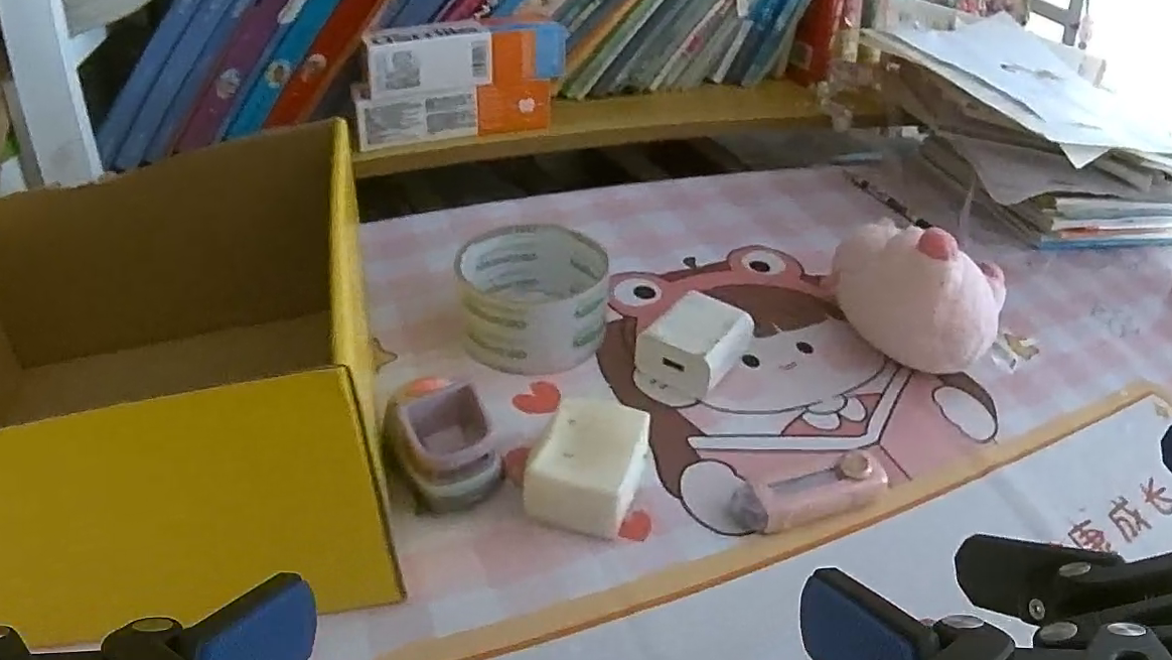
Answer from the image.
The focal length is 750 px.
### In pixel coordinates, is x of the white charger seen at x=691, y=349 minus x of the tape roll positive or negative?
Positive

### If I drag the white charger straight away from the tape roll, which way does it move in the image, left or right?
Right

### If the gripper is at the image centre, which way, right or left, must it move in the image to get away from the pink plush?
Left

